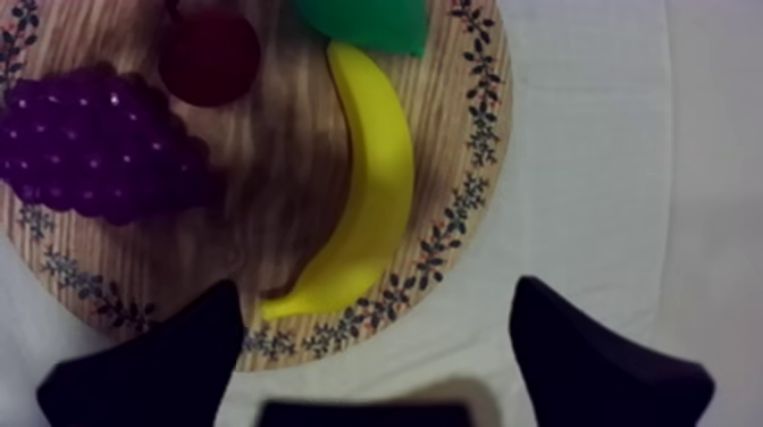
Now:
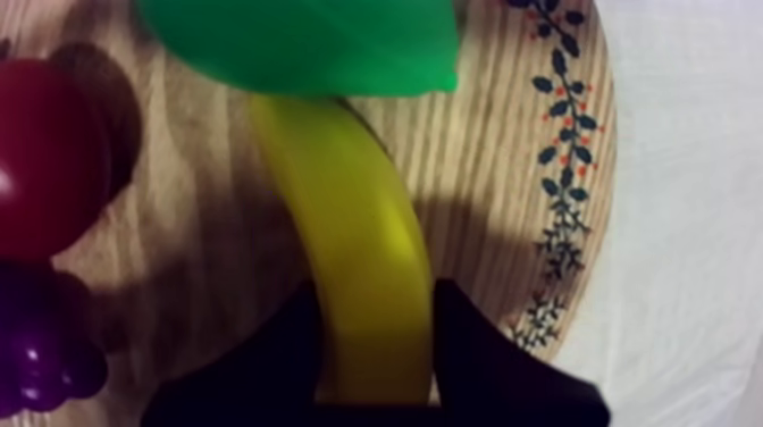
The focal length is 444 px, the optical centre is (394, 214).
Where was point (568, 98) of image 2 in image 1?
[483, 64]
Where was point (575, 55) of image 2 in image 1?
[487, 42]
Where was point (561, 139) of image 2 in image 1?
[479, 86]
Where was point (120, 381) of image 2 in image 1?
[213, 214]
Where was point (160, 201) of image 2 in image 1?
[265, 98]
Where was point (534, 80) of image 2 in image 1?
[464, 53]
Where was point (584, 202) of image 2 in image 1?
[493, 122]
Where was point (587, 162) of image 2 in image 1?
[495, 100]
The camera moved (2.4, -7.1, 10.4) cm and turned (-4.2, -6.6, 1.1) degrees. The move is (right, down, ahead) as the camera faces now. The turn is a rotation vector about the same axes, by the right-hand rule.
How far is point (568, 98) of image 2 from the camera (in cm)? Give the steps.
In image 1: (483, 64)
Lens distortion: too large to triangulate
Estimated depth: about 12.8 cm
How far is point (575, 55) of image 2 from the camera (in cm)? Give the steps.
In image 1: (487, 42)
Lens distortion: too large to triangulate
Estimated depth: about 12.4 cm
